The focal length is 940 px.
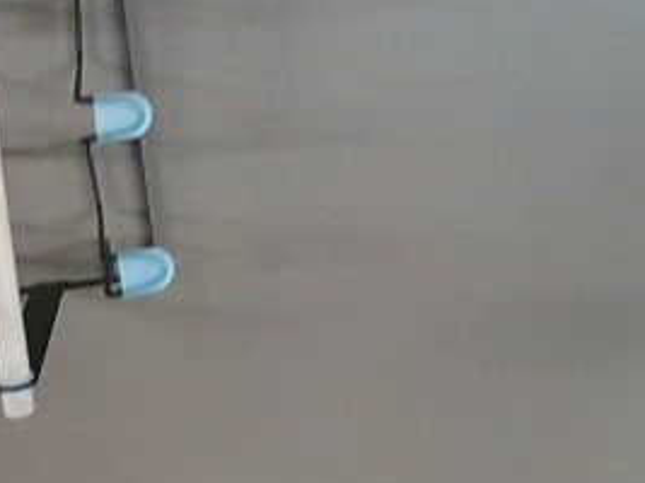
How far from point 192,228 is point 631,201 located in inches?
10.62

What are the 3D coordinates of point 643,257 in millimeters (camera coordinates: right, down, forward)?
(195, 10, 622)

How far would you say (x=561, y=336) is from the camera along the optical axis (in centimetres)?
62.4

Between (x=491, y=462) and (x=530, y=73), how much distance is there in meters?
0.248

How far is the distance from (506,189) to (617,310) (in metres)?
0.109

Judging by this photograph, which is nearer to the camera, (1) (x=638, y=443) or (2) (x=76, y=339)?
(2) (x=76, y=339)

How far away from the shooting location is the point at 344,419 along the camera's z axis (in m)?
0.606

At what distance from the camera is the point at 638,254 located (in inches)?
24.48

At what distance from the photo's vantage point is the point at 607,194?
608mm

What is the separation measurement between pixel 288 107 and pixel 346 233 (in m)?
0.085

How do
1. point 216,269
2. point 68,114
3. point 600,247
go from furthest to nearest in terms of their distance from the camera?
point 600,247 → point 216,269 → point 68,114

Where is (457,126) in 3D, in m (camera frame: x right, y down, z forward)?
(0.078, -0.068, 0.579)

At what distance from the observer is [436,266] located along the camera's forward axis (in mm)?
596

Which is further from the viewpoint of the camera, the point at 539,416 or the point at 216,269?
the point at 539,416

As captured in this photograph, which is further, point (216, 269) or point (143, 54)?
point (216, 269)

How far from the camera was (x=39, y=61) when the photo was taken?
51.9 centimetres

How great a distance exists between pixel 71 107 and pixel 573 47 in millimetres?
297

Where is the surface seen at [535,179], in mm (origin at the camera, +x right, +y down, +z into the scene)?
(125, -37, 597)

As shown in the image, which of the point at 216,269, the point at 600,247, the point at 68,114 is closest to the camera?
the point at 68,114

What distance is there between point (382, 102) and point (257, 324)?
153mm

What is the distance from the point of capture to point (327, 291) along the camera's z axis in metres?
0.585

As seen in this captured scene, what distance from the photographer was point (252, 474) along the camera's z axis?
1.976 ft

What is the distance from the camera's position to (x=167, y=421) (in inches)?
22.95
